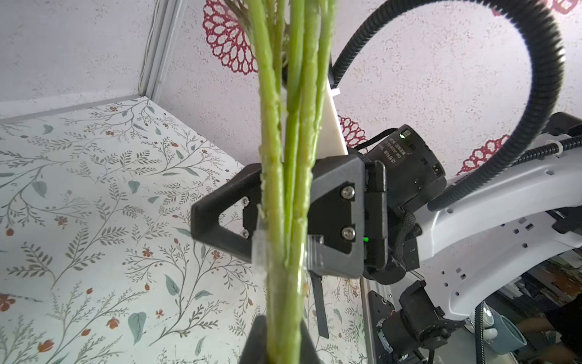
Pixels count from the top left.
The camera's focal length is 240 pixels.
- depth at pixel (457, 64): 22 inches
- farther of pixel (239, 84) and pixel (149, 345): pixel (239, 84)
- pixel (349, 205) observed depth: 6 inches
